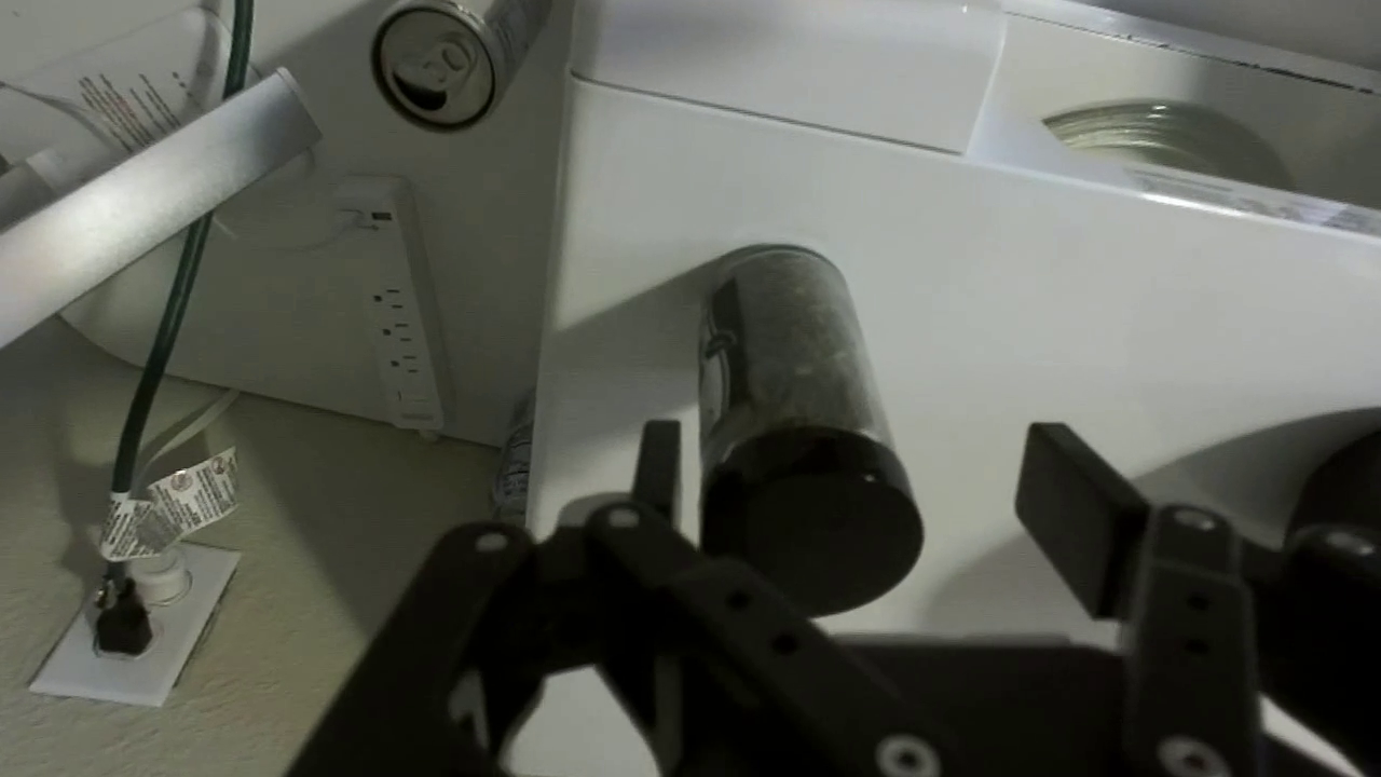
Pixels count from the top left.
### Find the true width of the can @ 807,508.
0.040m

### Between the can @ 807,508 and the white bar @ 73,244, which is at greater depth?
The white bar

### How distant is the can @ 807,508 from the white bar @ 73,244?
0.321m

